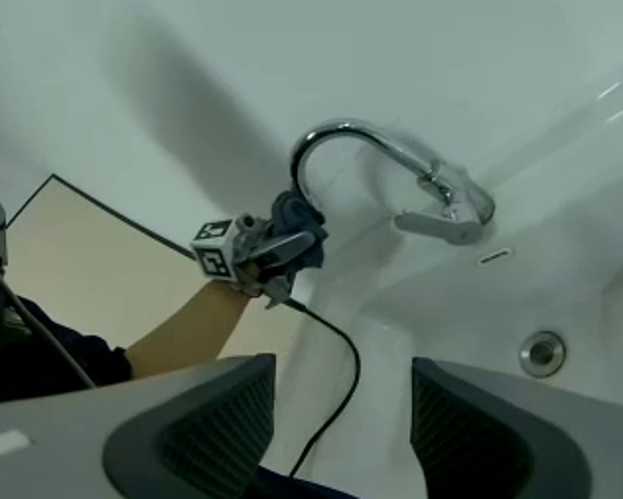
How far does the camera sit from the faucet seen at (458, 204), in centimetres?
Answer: Close to 33.1 cm.
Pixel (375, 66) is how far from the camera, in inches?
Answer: Close to 12.5 in.
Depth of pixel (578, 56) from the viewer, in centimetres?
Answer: The depth is 20.3 cm.
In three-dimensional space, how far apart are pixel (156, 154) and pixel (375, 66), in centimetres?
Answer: It comes to 52.9 cm.
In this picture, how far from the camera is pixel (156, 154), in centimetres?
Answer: It's 62.5 cm away.
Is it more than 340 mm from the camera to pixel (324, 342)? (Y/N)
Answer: Y.
